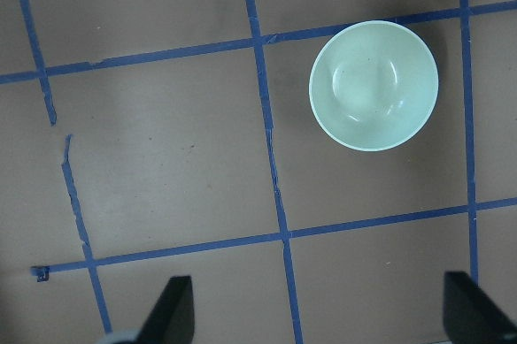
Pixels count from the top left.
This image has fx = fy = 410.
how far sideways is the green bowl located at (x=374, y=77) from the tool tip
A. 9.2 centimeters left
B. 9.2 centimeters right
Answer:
B
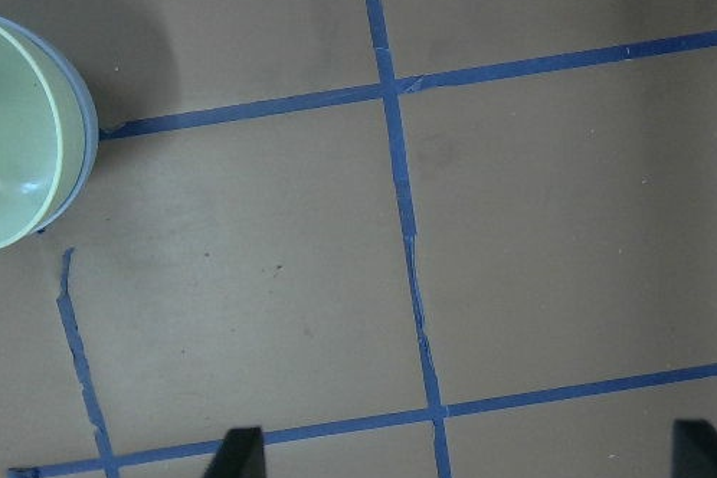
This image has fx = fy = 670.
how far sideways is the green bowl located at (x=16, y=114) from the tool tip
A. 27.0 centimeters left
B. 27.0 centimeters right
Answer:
A
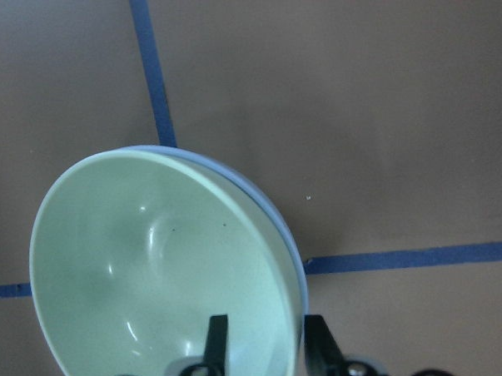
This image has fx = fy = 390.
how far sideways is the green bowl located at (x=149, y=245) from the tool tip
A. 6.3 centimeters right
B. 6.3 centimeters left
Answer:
B
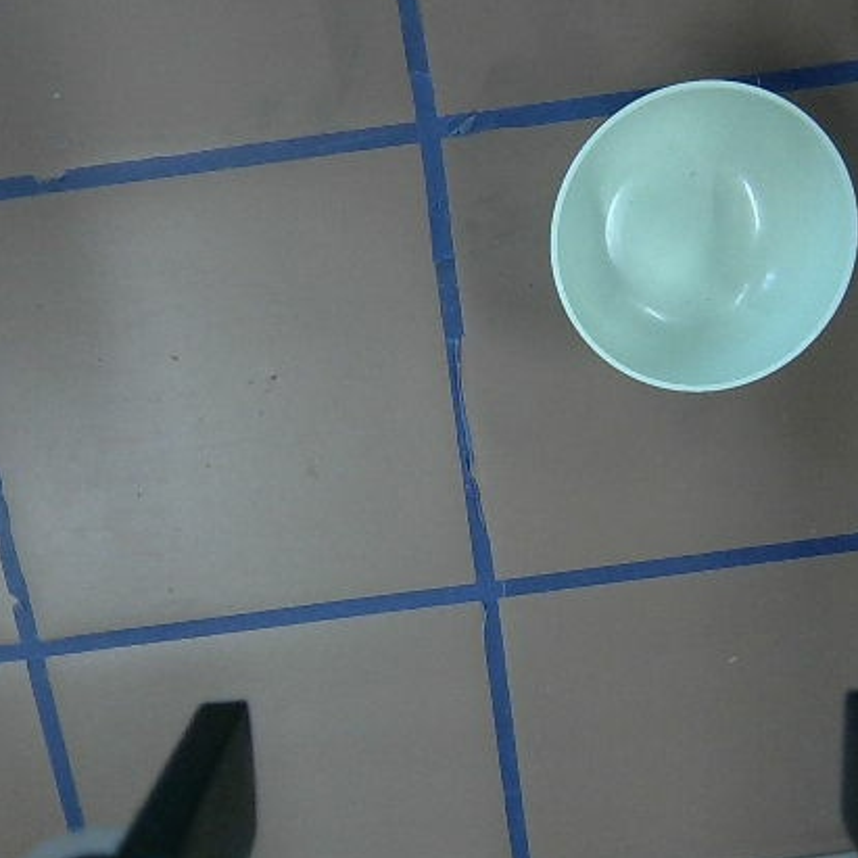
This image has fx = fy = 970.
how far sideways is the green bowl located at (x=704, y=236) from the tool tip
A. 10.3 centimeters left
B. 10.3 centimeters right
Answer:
B
